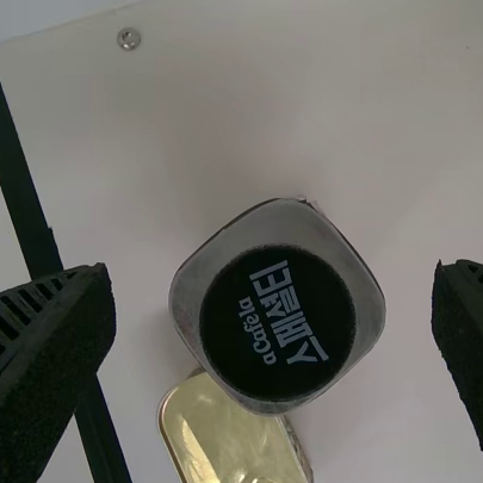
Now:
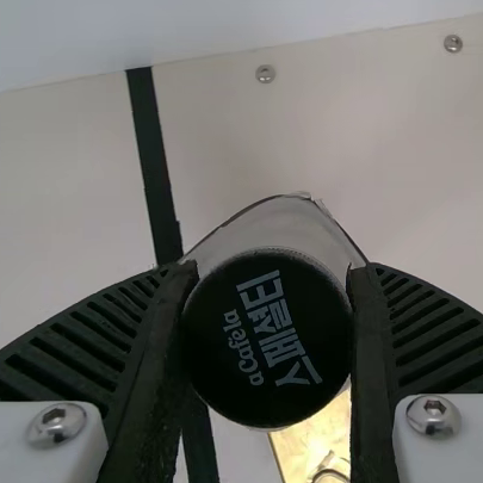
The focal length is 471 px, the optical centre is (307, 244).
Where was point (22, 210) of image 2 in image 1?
out of view
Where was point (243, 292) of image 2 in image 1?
moved
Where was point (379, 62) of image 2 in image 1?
[262, 8]
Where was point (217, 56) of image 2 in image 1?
[68, 25]
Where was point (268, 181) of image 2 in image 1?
[150, 167]
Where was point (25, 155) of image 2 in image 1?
out of view
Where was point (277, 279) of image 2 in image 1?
moved
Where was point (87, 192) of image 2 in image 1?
out of view
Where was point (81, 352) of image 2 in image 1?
on the gripper
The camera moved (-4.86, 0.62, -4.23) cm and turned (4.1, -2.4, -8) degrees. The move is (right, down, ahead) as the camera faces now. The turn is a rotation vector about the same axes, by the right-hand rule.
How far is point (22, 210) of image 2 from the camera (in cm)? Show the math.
In image 1: out of view, so can't triangulate
Depth by eye ~ 32.0 cm
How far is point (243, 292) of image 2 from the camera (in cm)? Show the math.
In image 1: it moved, so can't triangulate
Depth by eye ~ 9.7 cm
